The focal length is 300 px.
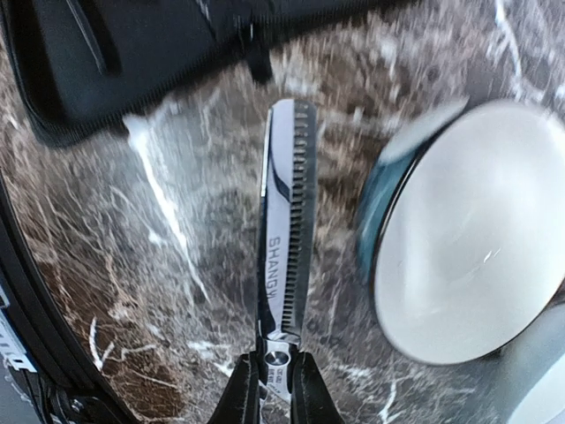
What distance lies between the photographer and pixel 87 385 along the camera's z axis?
0.199 metres

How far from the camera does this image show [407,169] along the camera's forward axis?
0.275 ft

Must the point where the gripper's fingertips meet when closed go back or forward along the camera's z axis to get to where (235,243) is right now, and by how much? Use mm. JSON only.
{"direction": "forward", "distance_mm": 64}

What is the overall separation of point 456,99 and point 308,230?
0.425ft

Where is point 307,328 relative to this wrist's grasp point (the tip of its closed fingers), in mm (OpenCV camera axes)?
(20, 18, 81)

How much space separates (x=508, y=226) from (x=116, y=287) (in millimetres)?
204

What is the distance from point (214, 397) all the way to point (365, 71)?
235 mm

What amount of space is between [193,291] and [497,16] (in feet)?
0.799

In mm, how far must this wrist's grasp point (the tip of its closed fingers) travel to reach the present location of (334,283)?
80

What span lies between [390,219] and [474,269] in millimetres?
44

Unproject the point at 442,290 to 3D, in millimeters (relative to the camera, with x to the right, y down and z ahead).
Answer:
(60, 28, 95)

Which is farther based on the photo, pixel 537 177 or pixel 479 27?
pixel 479 27

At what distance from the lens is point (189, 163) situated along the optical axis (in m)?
0.145

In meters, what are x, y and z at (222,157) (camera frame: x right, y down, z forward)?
(-0.026, -0.027, 0.144)

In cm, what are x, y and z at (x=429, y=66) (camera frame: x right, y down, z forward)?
(8.0, -7.5, 12.9)

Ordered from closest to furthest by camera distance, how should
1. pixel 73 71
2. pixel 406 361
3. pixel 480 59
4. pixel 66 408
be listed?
pixel 73 71 < pixel 480 59 < pixel 406 361 < pixel 66 408

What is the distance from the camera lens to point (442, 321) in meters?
0.099

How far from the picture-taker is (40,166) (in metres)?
0.143

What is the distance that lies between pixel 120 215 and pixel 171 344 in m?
0.092

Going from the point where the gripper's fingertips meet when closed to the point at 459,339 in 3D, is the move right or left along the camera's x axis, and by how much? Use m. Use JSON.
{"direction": "right", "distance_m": 0.078}

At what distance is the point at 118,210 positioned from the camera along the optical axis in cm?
15.2

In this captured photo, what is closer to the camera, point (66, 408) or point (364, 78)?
point (364, 78)

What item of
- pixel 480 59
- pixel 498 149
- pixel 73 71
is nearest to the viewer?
pixel 498 149

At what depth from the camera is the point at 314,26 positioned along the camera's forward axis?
0.395 ft

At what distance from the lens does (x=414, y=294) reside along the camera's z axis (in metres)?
0.095

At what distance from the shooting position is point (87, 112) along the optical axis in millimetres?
106

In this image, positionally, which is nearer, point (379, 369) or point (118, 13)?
point (118, 13)
